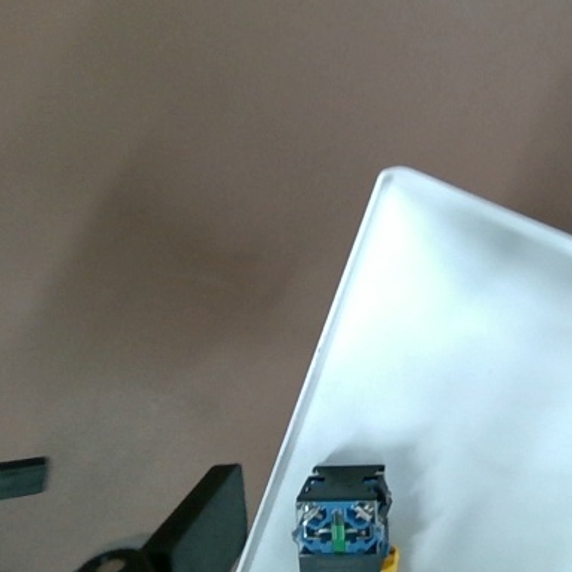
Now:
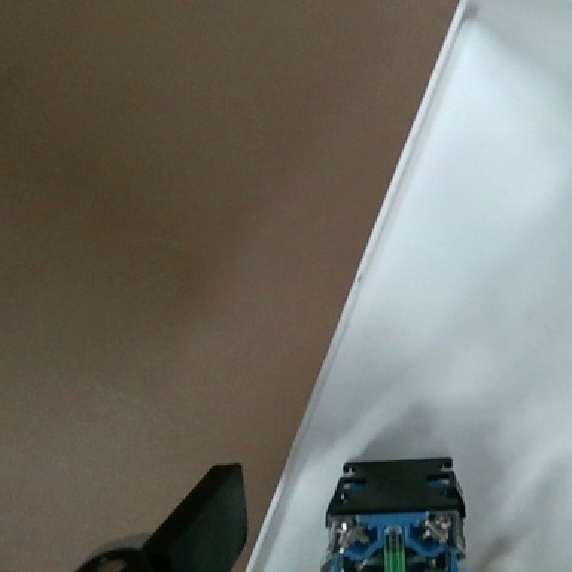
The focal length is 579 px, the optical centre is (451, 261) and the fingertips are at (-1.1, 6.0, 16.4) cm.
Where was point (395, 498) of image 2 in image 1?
[339, 491]
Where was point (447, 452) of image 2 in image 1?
[382, 461]
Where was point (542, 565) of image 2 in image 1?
[449, 539]
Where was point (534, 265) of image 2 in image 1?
[438, 341]
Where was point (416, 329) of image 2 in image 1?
[360, 381]
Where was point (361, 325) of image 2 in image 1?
[322, 377]
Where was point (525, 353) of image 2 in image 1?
[433, 398]
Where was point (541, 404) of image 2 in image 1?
[444, 431]
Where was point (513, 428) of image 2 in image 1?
[426, 446]
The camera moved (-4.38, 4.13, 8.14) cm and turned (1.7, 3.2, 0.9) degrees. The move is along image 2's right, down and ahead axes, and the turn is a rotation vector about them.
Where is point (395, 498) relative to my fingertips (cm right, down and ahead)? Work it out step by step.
Match in image 1: (339, 491)
Lens distortion: small
Without the rotation = (339, 491) rotated by (-1.7, -3.2, -0.9) degrees = (307, 516)
Shift in x = 307 - 395 = -88 px
Pixels from centre = 307 - 451 = -144 px
Depth = (focal length * move right - pixels from centre * move ahead) / shift = (579 * (-4.38) - (-144) * 8.14) / (-88) = (-2536.02 - (-1172.16)) / (-88) = -1363.86 / (-88) = 15.5 cm
Right of the camera = (x - centre x) * depth / focal length = (395 - 451) * 15.5 / 579 = -1.5 cm
Down from the camera = (y - centre y) * depth / focal length = (498 - 261) * 15.5 / 579 = 6.3 cm
Offset = (right, down, depth) - fingertips = (-1.5, 6.3, 15.5) - (-1.1, 6.0, 16.4) = (-0.4, 0.3, -0.9) cm
Between the fingers? yes
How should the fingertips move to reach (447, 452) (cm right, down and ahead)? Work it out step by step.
Match in image 1: (382, 461)
Lens distortion: small
Without the rotation = (382, 461) rotated by (-1.7, -3.2, -0.9) degrees = (351, 484)
Shift in x = 351 - 447 = -96 px
Pixels from centre = 351 - 451 = -100 px
Depth = (focal length * move right - pixels from centre * move ahead) / shift = (579 * (-4.38) - (-100) * 8.14) / (-96) = (-2536.02 - (-814)) / (-96) = -1722.02 / (-96) = 17.9 cm
Right of the camera = (x - centre x) * depth / focal length = (447 - 451) * 17.9 / 579 = -0.1 cm
Down from the camera = (y - centre y) * depth / focal length = (452 - 261) * 17.9 / 579 = 5.9 cm
Offset = (right, down, depth) - fingertips = (-0.1, 5.9, 17.9) - (-1.1, 6.0, 16.4) = (1.0, -0.1, 1.5) cm
Between the fingers? no
